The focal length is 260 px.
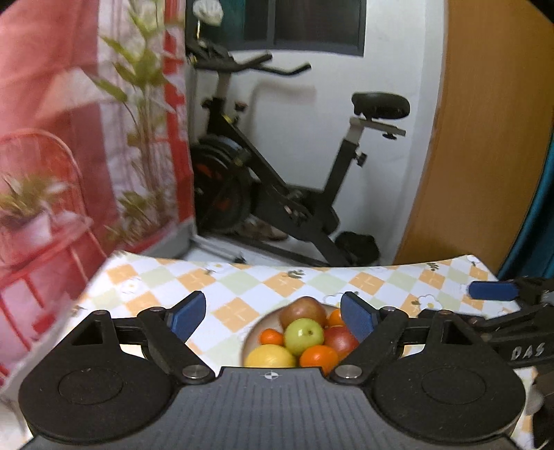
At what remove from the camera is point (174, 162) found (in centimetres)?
95.3

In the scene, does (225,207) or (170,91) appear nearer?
(170,91)

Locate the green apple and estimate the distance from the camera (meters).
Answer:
(304,335), 0.274 meters

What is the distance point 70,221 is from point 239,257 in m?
0.757

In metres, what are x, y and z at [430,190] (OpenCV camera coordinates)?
(0.367, -0.101, 0.514)

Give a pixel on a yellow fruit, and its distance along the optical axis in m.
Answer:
[270, 356], 0.270 m

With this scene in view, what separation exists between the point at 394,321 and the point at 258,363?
22.2cm

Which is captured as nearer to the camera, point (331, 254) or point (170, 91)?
point (170, 91)

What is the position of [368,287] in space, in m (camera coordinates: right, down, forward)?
(0.177, 0.098, 0.445)

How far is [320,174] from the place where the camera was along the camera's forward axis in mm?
1235

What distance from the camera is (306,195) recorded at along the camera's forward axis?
1.045 m

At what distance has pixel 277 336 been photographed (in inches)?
12.26

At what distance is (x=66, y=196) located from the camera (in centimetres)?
57.2

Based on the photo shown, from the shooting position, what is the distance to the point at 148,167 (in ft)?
2.776

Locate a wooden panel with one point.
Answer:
[485,138]

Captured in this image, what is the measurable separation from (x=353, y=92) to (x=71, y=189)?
3.706 feet

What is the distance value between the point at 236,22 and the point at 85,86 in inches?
41.97

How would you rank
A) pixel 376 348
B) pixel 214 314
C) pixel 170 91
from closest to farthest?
pixel 376 348, pixel 214 314, pixel 170 91

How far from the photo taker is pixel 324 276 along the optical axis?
47.1cm

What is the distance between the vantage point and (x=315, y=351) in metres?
0.247
